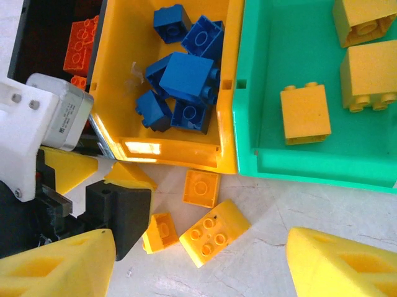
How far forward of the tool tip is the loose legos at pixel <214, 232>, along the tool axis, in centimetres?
Around 8.8 cm to go.
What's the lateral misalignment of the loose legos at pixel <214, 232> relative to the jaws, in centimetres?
Maybe 1.4 cm to the right.
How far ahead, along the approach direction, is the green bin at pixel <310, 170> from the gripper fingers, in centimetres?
Around 8.2 cm to go.
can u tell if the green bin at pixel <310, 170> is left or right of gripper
Right, that's it.
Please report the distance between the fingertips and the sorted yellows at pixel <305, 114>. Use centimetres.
Close to 13.5 cm.
